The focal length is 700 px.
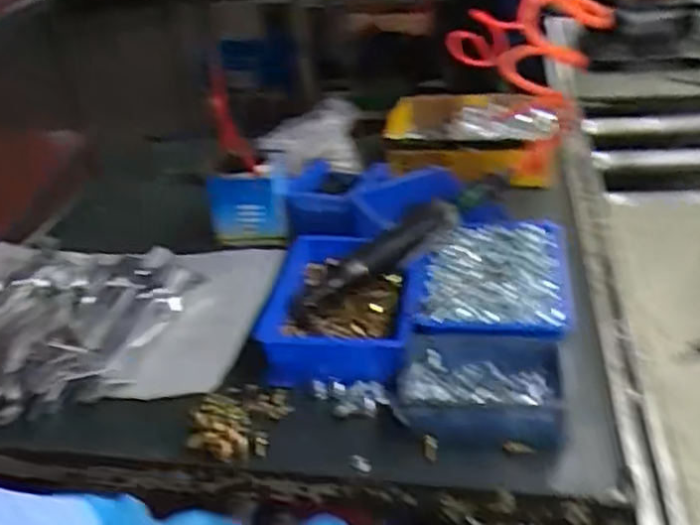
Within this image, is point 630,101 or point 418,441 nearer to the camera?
point 418,441

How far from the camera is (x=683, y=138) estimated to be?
1209 mm

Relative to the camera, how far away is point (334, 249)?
824 mm

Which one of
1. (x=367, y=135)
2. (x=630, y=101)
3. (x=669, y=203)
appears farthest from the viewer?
(x=630, y=101)

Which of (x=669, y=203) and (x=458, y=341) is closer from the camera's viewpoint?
(x=458, y=341)

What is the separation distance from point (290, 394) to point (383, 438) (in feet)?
0.365

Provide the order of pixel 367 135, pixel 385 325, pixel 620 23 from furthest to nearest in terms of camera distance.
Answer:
pixel 620 23 > pixel 367 135 > pixel 385 325

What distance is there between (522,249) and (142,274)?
0.451 meters

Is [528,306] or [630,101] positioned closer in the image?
[528,306]

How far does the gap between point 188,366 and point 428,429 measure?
34.2cm

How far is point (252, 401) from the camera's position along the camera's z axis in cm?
68.6

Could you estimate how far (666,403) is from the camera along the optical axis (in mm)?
657

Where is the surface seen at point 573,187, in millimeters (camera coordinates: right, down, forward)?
(319, -108, 992)

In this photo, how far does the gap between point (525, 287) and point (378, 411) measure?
0.649ft

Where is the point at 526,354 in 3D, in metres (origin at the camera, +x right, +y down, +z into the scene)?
(0.166, 0.087, 0.655)

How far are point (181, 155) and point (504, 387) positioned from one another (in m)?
0.849

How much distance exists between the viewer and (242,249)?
93.2cm

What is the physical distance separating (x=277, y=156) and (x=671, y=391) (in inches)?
23.48

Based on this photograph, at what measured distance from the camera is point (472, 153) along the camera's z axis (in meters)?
1.006

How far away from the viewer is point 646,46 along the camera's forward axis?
4.633 feet

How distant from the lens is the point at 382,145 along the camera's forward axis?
3.514ft

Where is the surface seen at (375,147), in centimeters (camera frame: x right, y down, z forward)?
(4.1, -18.1, 109.5)

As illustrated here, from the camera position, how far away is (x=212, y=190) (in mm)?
919
